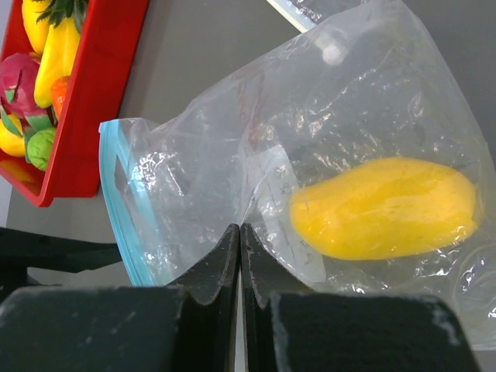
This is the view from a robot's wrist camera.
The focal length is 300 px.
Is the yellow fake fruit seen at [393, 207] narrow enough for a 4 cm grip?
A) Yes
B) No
B

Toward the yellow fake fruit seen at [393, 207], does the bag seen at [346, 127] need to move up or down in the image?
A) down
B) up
A

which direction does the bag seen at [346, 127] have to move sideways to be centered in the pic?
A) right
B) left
B

